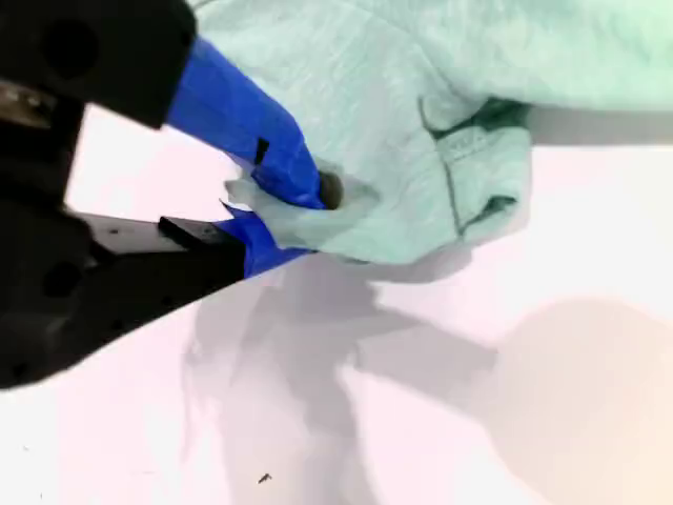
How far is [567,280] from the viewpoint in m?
0.079

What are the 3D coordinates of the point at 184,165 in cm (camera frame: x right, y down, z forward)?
(-5.5, -2.7, 14.2)

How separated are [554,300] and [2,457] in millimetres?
263

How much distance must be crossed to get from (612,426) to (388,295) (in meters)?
0.047

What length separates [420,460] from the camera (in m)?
0.095

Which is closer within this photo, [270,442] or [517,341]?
[517,341]

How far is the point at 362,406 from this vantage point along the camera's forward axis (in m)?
0.103

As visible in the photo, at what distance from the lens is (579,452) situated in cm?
7.8

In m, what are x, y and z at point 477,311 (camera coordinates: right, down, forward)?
(0.023, 0.015, 0.088)

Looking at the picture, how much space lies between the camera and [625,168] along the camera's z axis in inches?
2.98

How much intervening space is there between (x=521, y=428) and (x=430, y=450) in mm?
20

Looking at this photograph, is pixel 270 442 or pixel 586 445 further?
pixel 270 442

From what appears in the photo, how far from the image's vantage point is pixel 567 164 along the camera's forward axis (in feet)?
0.266

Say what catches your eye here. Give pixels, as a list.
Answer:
- tshirt (421, 105)

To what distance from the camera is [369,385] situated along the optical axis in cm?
10.2

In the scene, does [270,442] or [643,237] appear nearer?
[643,237]

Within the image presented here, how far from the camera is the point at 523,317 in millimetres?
83

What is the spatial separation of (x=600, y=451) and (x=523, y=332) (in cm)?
2.3
